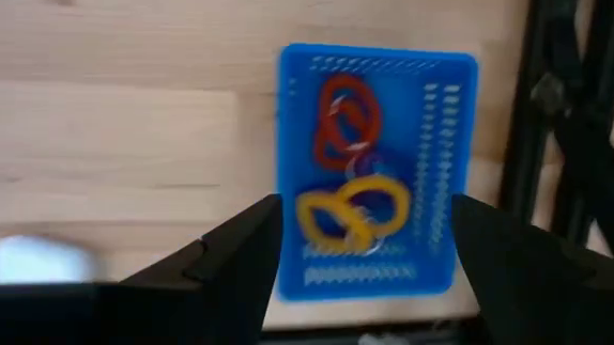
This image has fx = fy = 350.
the blue basket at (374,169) distance from fingertips ... 14 centimeters
